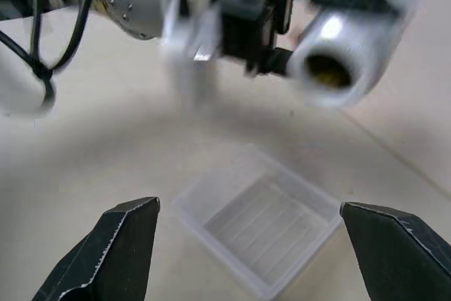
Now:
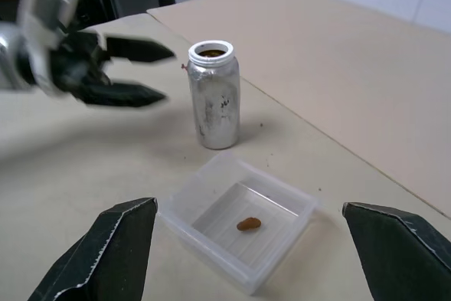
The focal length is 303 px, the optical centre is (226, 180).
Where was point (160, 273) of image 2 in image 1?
[171, 273]
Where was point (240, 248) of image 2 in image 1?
[258, 253]
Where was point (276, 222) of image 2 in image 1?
[299, 226]
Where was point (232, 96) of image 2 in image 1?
moved
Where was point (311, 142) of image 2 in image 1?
[344, 137]
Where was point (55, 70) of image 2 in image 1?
moved
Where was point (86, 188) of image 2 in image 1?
[102, 174]
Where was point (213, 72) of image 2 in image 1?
hidden
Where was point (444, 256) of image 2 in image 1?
on the gripper
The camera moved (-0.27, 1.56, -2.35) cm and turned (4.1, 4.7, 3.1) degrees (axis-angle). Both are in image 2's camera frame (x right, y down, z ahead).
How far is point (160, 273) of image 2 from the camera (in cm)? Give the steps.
Match in image 1: (171, 273)
Lens distortion: small
Corrected for the turn = (171, 273) rotated by (-4.1, -4.7, -3.1) degrees = (149, 303)
Parallax in y = 303 - 273 = 30 px
Pixels from centre = 303 - 180 = 123 px
Depth = (focal length · move down - pixels from centre · move ahead) / parallax = (303 · 1.56 - 123 · (-2.35)) / 30 = (472.68 - (-289.05)) / 30 = 761.73 / 30 = 25.4 cm
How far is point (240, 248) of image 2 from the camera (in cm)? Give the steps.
Match in image 1: (258, 253)
Lens distortion: small
Corrected for the turn = (258, 253) rotated by (-4.1, -4.7, -3.1) degrees = (238, 275)
Parallax in y = 275 - 248 = 27 px
Pixels from centre = 275 - 180 = 95 px
Depth = (focal length · move down - pixels from centre · move ahead) / parallax = (303 · 1.56 - 95 · (-2.35)) / 27 = (472.68 - (-223.25)) / 27 = 695.93 / 27 = 25.8 cm
